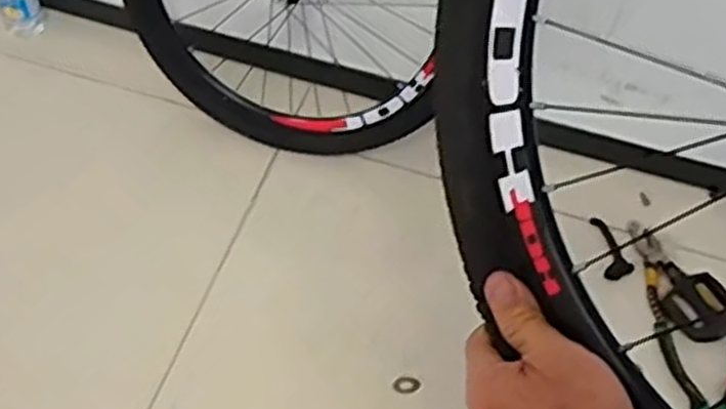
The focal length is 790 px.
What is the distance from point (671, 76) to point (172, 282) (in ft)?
2.496

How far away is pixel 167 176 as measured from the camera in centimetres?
119.9

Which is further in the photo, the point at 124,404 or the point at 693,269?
the point at 693,269

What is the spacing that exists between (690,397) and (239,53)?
0.818m

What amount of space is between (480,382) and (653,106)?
2.748 feet

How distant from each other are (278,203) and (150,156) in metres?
0.222

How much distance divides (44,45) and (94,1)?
110 mm

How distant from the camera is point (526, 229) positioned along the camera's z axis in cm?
44.6

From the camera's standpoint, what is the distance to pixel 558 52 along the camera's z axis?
3.728 feet

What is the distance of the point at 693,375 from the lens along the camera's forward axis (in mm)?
1034

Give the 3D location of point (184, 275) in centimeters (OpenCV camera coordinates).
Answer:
(-25.5, 10.1, 112.9)

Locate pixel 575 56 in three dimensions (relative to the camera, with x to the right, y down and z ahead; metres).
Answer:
(0.302, -0.210, 1.136)

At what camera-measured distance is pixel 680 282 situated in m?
1.112

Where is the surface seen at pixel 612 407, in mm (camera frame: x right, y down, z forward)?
(123, 100, 403)

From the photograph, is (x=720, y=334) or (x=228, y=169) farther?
(x=228, y=169)

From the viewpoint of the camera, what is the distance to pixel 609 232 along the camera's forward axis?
1.173 meters

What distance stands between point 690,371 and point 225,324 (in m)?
0.603

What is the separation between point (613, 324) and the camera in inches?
42.10

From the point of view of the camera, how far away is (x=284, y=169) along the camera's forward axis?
1177mm

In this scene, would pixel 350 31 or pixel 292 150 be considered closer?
pixel 350 31

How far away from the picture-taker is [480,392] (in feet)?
1.436
